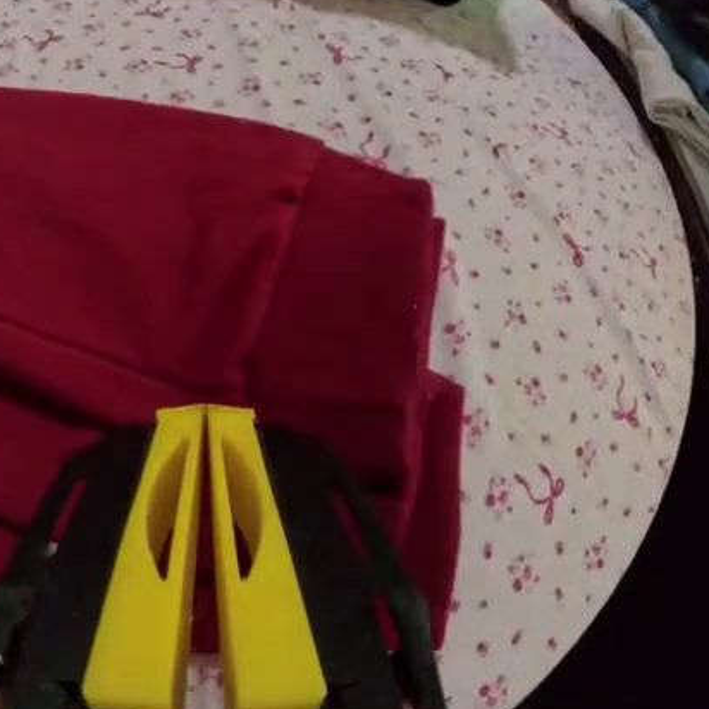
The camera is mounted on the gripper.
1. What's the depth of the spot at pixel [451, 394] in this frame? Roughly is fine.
8 inches
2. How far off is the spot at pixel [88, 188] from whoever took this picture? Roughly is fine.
7 inches
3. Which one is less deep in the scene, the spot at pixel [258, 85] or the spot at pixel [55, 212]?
the spot at pixel [55, 212]
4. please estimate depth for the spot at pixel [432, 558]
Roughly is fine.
6 inches
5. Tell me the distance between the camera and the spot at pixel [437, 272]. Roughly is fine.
9 inches
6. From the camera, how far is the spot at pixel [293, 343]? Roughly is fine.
7 inches
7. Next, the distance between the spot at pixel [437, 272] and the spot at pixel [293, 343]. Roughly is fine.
4 inches
